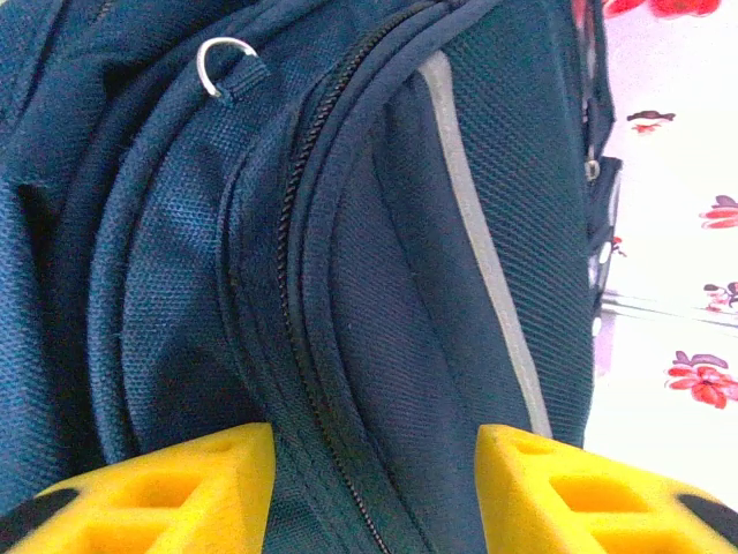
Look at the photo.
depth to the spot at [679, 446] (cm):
70.4
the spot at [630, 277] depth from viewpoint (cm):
74.9
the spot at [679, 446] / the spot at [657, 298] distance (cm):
23.9
